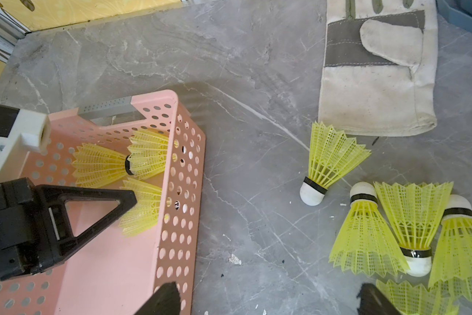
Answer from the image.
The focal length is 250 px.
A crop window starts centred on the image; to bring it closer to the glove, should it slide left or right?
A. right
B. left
A
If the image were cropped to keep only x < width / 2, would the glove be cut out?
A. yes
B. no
A
